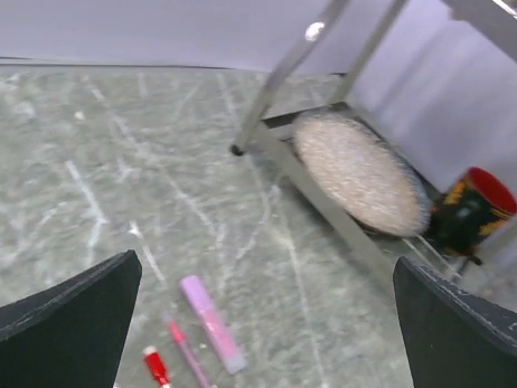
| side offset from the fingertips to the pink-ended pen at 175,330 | left by 11.0 cm |
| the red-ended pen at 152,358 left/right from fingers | left by 12.4 cm |
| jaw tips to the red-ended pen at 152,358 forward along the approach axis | 8.0 cm |
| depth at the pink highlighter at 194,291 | 48.7 cm |
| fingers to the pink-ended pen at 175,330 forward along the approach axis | 11.4 cm |
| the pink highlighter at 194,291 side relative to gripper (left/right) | left |
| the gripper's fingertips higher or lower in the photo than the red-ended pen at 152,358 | higher |
